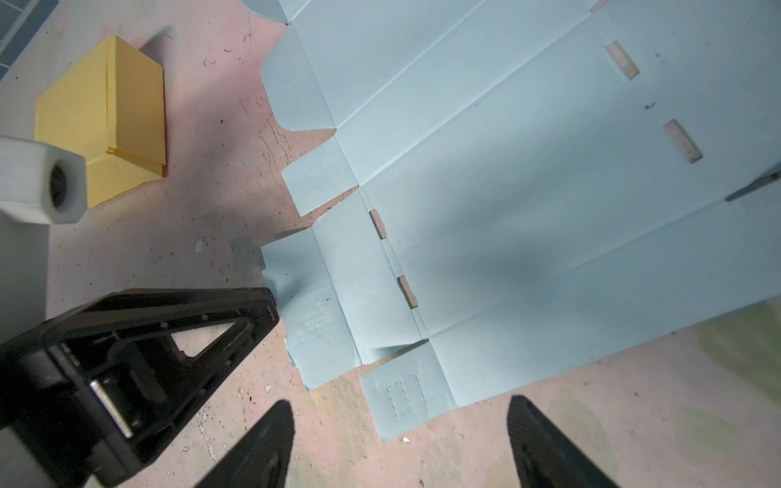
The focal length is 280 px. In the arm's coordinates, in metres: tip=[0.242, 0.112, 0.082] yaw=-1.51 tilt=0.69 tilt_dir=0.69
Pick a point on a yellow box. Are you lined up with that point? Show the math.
Yellow box: at (101, 110)
Going straight down, the gripper lands at: (446, 359)
Error right in the picture ≈ -0.292 m
Error up in the picture ≈ 0.181 m
Picture right, in the arm's axes = (cos(yaw), sin(yaw)) = (cos(-1.51), sin(-1.51)) = (0.061, -0.998)
Picture up, in the arm's axes = (-sin(yaw), cos(yaw)) = (0.998, 0.061)
Move = error right × picture right + error up × picture up = -0.292 × (0.061, -0.998) + 0.181 × (0.998, 0.061) = (0.163, 0.302) m
New position = tip + move = (0.242, 0.112) + (0.163, 0.302) = (0.405, 0.414) m
Length of the move = √(0.163² + 0.302²) = 0.343 m
Lined up (within 0.02 m)? 0.343 ≥ 0.02, so no
